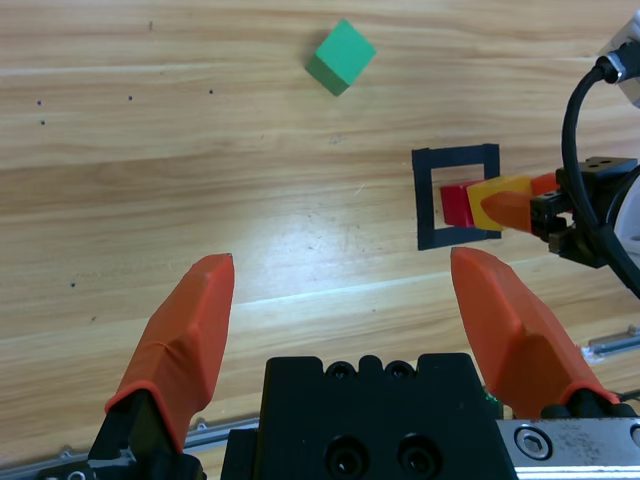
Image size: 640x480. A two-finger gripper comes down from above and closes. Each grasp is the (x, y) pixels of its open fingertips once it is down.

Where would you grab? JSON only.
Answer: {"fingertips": [[311, 39], [361, 88]]}

